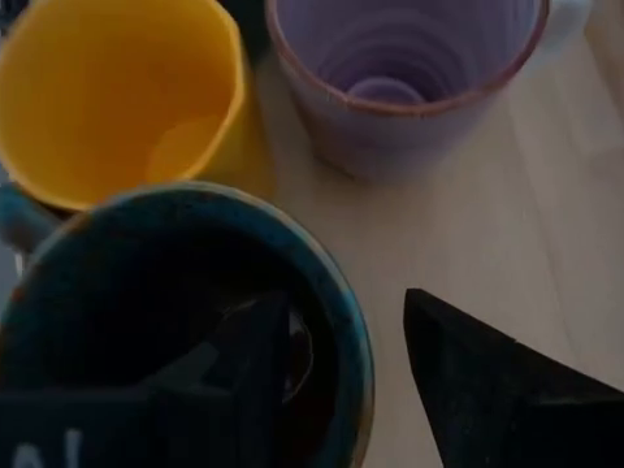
### What's farther from the viewpoint: the spot at pixel (277, 226) or the spot at pixel (57, 154)?
(A) the spot at pixel (57, 154)
(B) the spot at pixel (277, 226)
A

### What distance is the spot at pixel (497, 302) from the camera at?
(A) 30.3cm
(B) 12.7cm
(C) 8.2cm
(D) 19.6cm
D

### The spot at pixel (74, 251) vs the spot at pixel (386, 272): is the first one nearer the camera?
(A) No
(B) Yes
B

### Estimate the distance from the camera to the spot at pixel (563, 61).
(A) 135.5cm
(B) 37.7cm
(C) 71.5cm
B

### How far does the camera sit from the spot at pixel (242, 362)?
(A) 14.3cm
(B) 6.7cm
B

